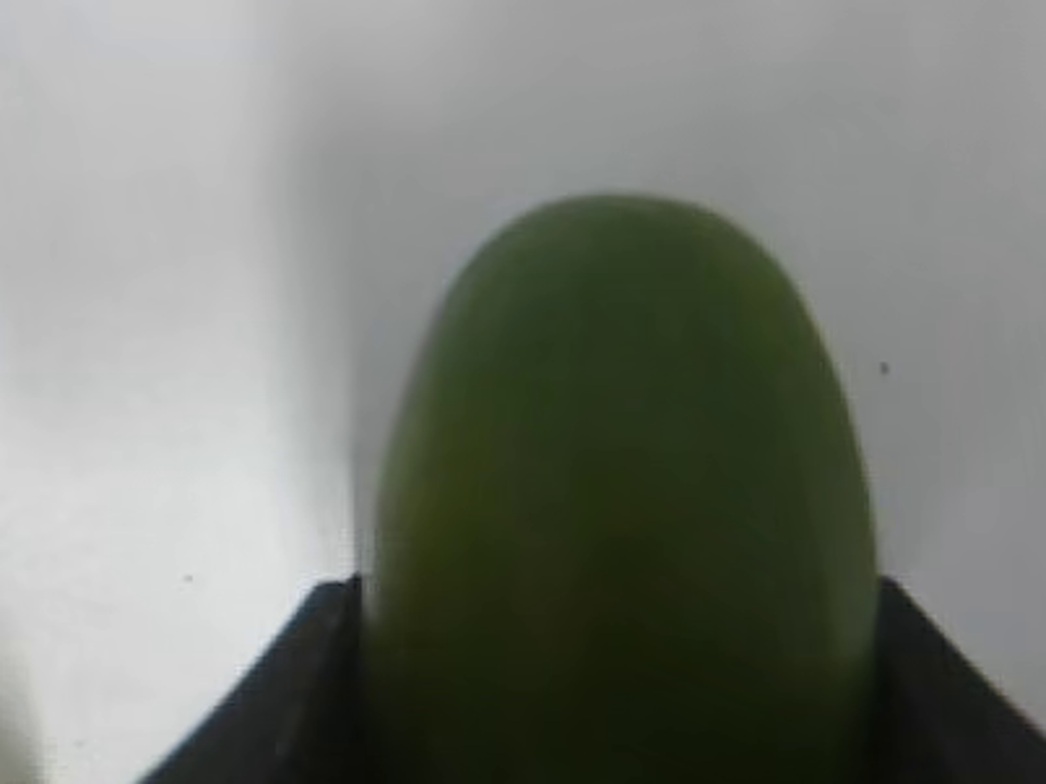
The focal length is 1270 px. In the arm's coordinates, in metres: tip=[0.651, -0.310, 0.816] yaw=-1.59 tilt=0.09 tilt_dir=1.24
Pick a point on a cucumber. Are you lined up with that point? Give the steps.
Cucumber: at (610, 600)
Going straight down, the gripper lands at: (602, 666)
Error right in the picture: about 0.003 m
Error up in the picture: about 0.024 m
Picture right, in the arm's axes = (cos(yaw), sin(yaw)) = (cos(-1.59), sin(-1.59)) = (-0.019, -1.000)
Picture up, in the arm's axes = (-sin(yaw), cos(yaw)) = (1.000, -0.019)
Move = error right * picture right + error up * picture up = 0.003 * (-0.019, -1.000) + 0.024 * (1.000, -0.019) = (0.024, -0.003) m
Goal = tip + move = (0.651, -0.310) + (0.024, -0.003) = (0.675, -0.313) m
Distance to move = sqrt(0.024^2 + (-0.003)^2) = 0.024 m
Lined up (within 0.02 m)? 0.024 >= 0.02, so no
